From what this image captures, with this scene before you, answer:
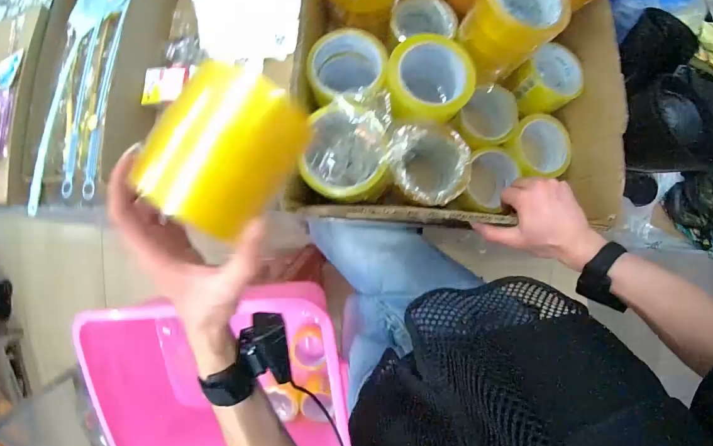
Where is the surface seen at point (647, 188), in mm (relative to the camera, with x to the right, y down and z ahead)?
(492, -67, 524)

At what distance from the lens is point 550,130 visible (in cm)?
52.1

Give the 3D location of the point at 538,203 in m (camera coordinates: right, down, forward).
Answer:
(0.186, -0.022, 0.368)

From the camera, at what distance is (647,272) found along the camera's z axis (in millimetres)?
273

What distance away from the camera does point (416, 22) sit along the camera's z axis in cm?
51.2

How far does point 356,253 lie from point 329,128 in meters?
0.276

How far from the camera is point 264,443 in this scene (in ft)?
1.012

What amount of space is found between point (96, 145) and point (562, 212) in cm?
63.3

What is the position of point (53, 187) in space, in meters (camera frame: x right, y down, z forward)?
(-0.564, -0.077, 0.561)

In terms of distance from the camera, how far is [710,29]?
443 mm

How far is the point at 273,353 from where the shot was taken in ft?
1.044

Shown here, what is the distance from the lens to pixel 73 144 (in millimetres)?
503

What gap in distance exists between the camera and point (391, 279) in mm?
552

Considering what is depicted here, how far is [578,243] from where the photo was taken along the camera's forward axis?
355mm
